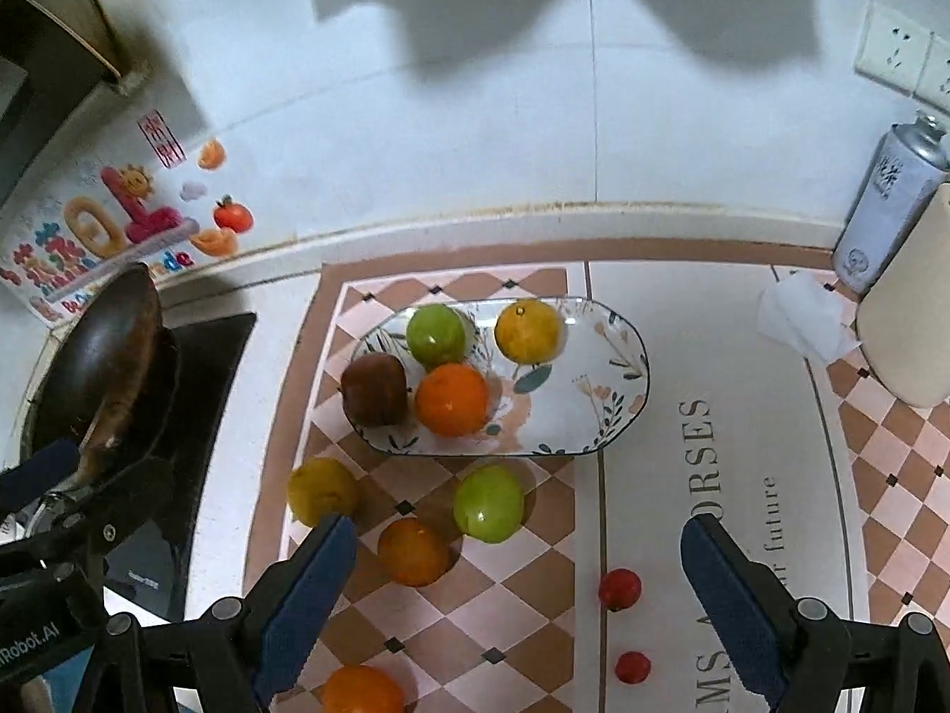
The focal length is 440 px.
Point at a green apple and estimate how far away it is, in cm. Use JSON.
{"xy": [490, 495], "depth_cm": 30.5}
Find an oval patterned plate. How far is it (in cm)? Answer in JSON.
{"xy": [573, 403], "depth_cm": 37.6}
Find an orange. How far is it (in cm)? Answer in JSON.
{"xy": [362, 702], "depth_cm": 24.4}
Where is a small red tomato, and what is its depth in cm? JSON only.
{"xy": [619, 588], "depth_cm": 28.6}
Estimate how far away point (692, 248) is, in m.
0.455
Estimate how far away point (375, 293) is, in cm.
47.9
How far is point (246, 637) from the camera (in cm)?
6.1
